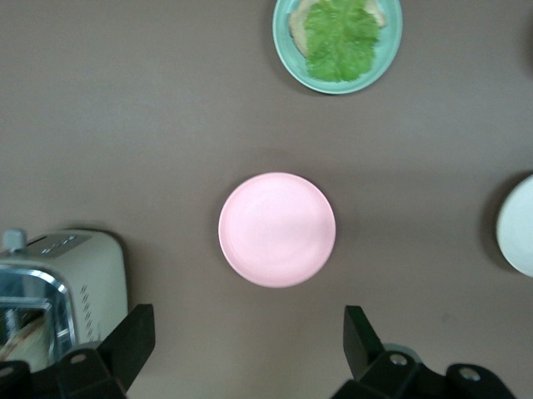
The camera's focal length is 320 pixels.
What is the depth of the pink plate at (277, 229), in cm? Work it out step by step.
Real size ≈ 20.3 cm
Edge pixels: (218, 230), (336, 230)
Size in the image = 336 − 218 = 118 px
Distance from the camera = focal length × real size / size in the image = 320 × 20.3 / 118 = 55.1 cm
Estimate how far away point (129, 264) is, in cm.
58.2
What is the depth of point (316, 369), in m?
0.632
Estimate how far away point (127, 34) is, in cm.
50.9
